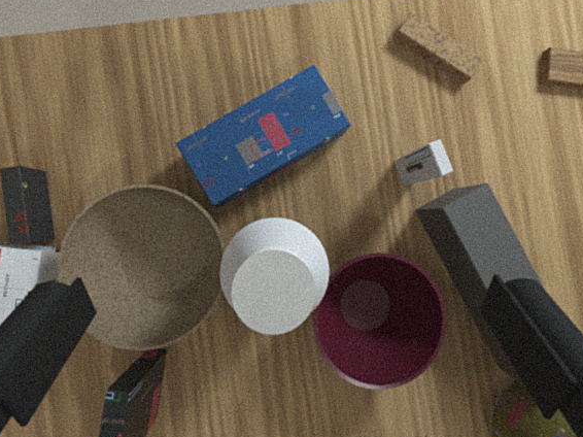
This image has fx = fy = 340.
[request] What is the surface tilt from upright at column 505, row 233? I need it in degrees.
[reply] 90
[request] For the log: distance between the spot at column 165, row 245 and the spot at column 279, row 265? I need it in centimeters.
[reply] 16.7
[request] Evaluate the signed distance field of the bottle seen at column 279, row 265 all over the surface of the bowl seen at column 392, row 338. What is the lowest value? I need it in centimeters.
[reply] 1.0
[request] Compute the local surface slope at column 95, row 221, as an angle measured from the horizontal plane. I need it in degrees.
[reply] 68
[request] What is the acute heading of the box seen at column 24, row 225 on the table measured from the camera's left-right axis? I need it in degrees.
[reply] 81
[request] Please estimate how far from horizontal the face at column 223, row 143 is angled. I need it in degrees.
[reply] 0
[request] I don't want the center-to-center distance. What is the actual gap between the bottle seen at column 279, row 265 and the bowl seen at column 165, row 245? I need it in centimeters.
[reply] 0.6
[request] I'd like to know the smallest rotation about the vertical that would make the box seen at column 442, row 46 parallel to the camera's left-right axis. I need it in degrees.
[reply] 32
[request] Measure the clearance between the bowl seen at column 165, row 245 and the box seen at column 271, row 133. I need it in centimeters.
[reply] 0.6
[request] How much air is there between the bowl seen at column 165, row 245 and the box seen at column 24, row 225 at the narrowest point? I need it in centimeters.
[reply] 3.2
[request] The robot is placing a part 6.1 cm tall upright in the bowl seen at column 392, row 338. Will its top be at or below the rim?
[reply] no
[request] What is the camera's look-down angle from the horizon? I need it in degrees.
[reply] 88
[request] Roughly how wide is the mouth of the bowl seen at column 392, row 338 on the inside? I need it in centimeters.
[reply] 8.5
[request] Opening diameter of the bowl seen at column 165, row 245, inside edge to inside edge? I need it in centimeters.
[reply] 10.3
